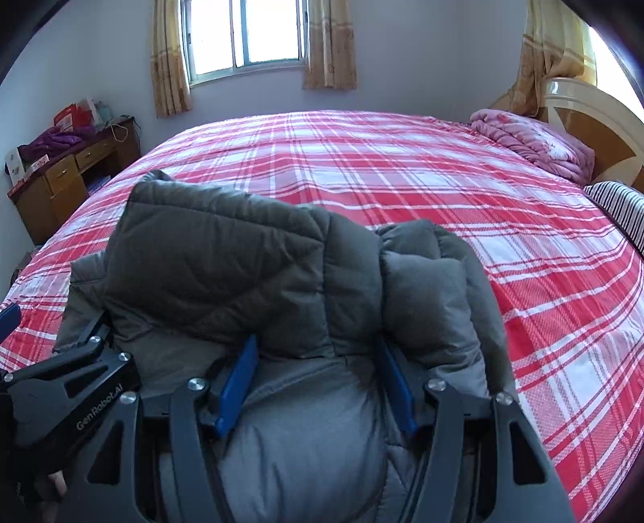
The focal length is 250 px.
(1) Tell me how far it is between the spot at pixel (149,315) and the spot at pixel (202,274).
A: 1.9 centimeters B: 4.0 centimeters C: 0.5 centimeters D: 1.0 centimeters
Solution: B
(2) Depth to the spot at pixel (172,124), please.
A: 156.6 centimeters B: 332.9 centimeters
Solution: A
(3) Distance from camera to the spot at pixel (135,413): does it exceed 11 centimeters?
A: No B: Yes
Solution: A
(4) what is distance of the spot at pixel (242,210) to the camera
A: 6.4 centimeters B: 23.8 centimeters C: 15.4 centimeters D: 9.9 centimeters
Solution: D
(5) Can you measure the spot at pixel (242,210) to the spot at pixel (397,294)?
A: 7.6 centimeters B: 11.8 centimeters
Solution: A
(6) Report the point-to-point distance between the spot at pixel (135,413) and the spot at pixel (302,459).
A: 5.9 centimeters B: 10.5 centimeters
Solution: A
